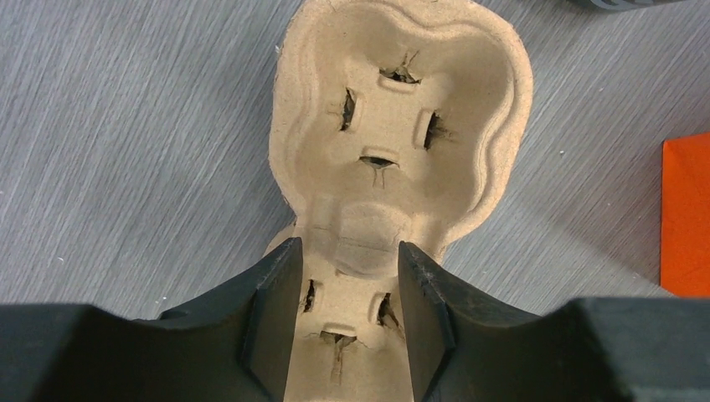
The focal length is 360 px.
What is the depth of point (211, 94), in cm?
22.2
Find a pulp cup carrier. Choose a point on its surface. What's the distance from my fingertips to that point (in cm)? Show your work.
Where the fingertips would meet: pixel (348, 246), depth: about 14.9 cm
Pulp cup carrier: pixel (393, 109), depth: about 19.2 cm
Ahead = object depth - fingertip depth = 19.2 - 14.9 = 4.3 cm
Right of the fingertips: about 2.3 cm
Down from the fingertips: about -6.8 cm
Total distance = sqrt(ahead^2 + right^2 + down^2) = sqrt(4.3^2 + 2.3^2 + (-6.8)^2) = 8.4 cm
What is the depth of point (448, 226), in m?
0.169
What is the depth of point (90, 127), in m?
0.224
